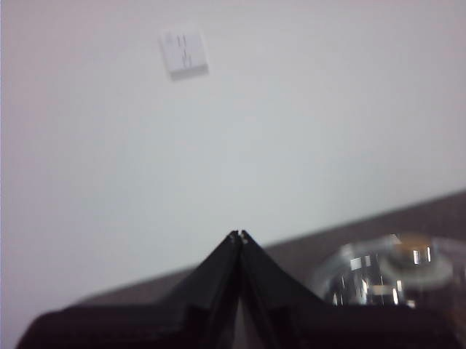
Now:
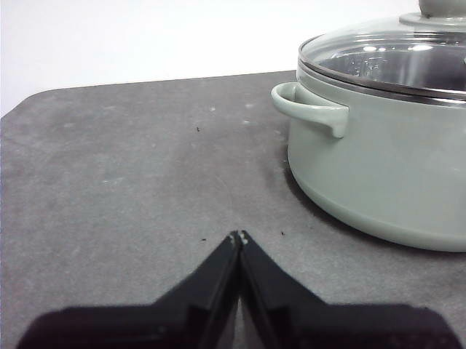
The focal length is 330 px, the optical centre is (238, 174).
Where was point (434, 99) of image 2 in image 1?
out of view
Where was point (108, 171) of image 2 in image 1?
out of view
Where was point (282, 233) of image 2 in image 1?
out of view
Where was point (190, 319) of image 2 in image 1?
on the gripper
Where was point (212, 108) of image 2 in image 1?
hidden
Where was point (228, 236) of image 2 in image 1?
on the gripper
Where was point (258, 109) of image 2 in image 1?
hidden
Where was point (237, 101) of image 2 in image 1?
hidden
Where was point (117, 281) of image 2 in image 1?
out of view
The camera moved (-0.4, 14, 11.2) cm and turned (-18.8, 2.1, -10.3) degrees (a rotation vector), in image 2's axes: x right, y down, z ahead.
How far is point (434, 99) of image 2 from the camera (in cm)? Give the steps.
Match in image 1: out of view, so can't triangulate
Depth ≈ 20.4 cm
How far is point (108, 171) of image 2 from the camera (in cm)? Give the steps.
Match in image 1: out of view, so can't triangulate
Depth ≈ 41.8 cm
